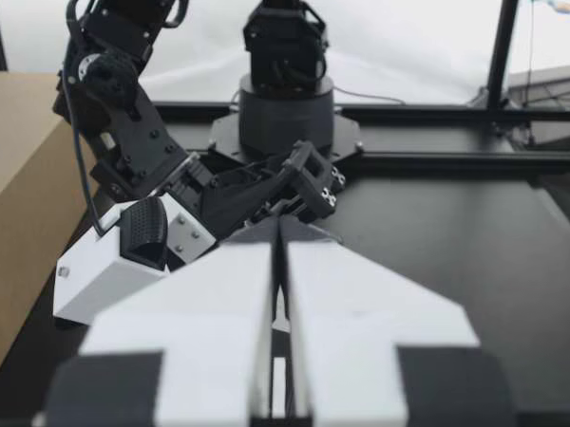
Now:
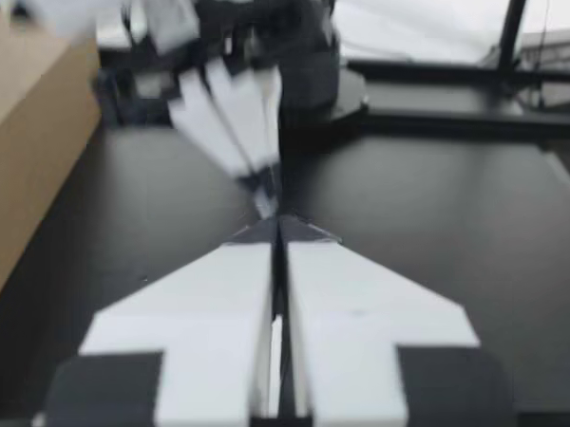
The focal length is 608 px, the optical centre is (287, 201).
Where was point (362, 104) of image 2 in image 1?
[357, 148]
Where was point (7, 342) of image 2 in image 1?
[20, 389]
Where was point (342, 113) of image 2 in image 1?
[338, 157]
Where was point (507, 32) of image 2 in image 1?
[494, 74]
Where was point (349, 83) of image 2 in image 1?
[343, 129]
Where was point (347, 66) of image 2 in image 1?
[341, 113]
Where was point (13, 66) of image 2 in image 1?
[23, 124]
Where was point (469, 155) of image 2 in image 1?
[463, 192]
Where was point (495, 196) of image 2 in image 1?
[490, 232]
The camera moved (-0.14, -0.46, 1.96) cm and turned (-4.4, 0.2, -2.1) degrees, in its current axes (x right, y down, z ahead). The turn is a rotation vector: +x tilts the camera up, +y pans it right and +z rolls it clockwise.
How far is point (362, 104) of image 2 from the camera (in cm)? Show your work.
In image 1: (357, 148)
Lens distortion: small
With the camera's turn undone = (357, 148) rotated by (4.4, -0.2, 2.1) degrees = (358, 103)
Parallax in x = 358 - 362 = -4 px, too small to triangulate
Depth by eye: about 73.7 cm
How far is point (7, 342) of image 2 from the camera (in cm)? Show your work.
In image 1: (20, 389)
Lens distortion: small
With the camera's turn undone = (20, 389) rotated by (4.4, -0.2, 2.1) degrees = (17, 330)
Parallax in y = 330 - 342 = -12 px
Pixels from centre = 330 - 201 = 129 px
Depth = (focal length * move down - pixels from centre * move ahead) / parallax = (608 * (-0.46) - 129 * 1.96) / (-12) = (-279.68 - 252.84) / (-12) = -532.52 / (-12) = 44.4 cm
